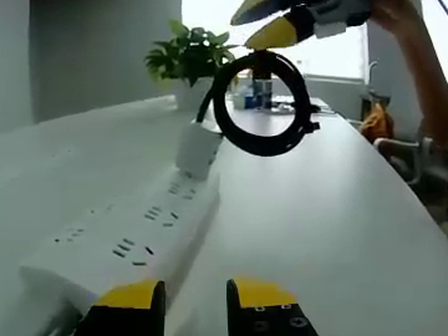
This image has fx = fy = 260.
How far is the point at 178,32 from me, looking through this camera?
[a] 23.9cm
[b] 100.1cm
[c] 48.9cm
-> [b] 100.1cm
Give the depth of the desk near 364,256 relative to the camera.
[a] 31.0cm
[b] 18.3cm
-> [b] 18.3cm
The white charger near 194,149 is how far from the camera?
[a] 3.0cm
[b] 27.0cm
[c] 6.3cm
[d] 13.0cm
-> [b] 27.0cm
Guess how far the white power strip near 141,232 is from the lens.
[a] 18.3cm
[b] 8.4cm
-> [a] 18.3cm
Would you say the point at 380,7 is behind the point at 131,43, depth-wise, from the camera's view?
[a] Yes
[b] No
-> [b] No
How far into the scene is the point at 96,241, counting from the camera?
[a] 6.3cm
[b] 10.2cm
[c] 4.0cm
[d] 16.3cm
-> [d] 16.3cm
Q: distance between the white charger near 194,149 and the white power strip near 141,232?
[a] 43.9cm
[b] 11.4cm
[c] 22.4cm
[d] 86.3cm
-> [b] 11.4cm
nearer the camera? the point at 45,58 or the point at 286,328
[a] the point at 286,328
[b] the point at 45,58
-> [a] the point at 286,328
